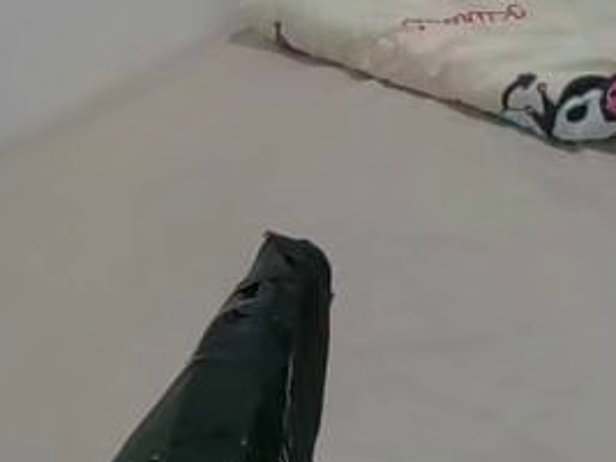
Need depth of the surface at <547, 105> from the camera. 885 mm
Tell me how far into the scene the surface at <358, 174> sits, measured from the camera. 885 mm
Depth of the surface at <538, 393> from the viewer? 655 mm
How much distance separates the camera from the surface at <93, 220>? 865 mm
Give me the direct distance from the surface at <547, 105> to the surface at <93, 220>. 434 mm
